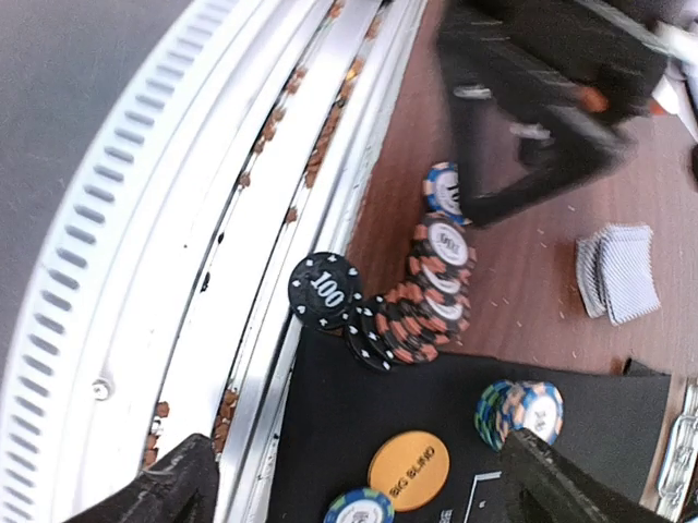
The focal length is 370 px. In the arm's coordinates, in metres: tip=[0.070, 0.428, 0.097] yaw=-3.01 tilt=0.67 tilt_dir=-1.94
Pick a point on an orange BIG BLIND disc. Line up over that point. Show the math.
Orange BIG BLIND disc: at (408, 471)
Where the gripper would land: (301, 403)
Gap right in the image ≈ 0.058 m
Gap up in the image ≈ -0.045 m
Image right, in the arm's axes = (cos(yaw), sin(yaw)) = (cos(-3.01), sin(-3.01)) = (-0.991, -0.131)
Image up, in the arm's axes = (-sin(yaw), cos(yaw)) = (0.131, -0.991)
Move = gap right × image right + gap up × image up = 0.058 × (-0.991, -0.131) + (-0.045) × (0.131, -0.991) = (-0.063, 0.037) m
New position = tip + move = (0.070, 0.428) + (-0.063, 0.037) = (0.007, 0.465) m
Length of the move = √((-0.063)² + 0.037²) = 0.073 m
Lined up before moving (within 0.02 m)? 0.073 ≥ 0.02, so no
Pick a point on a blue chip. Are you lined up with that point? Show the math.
Blue chip: at (369, 506)
Where the gripper would land: (301, 403)
Gap right in the image ≈ 0.033 m
Gap up in the image ≈ -0.061 m
Image right, in the arm's axes = (cos(yaw), sin(yaw)) = (cos(-3.01), sin(-3.01)) = (-0.991, -0.131)
Image up, in the arm's axes = (-sin(yaw), cos(yaw)) = (0.131, -0.991)
Move = gap right × image right + gap up × image up = 0.033 × (-0.991, -0.131) + (-0.061) × (0.131, -0.991) = (-0.041, 0.056) m
New position = tip + move = (0.070, 0.428) + (-0.041, 0.056) = (0.029, 0.484) m
Length of the move = √((-0.041)² + 0.056²) = 0.069 m
Lined up (within 0.02 m)? 0.069 ≥ 0.02, so no
